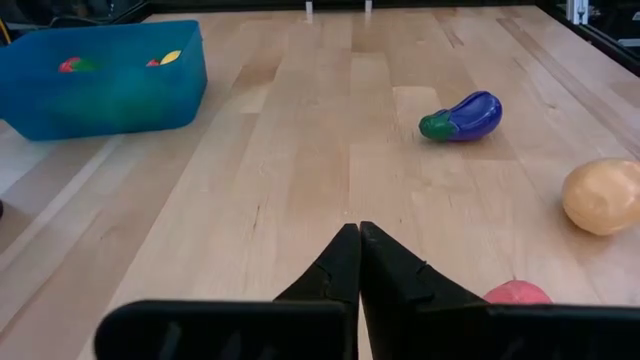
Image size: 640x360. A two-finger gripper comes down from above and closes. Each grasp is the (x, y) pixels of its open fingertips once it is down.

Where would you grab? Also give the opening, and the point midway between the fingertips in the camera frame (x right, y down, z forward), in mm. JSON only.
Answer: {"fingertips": [[409, 131], [504, 128]], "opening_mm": 83, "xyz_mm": [118, -47, 284]}

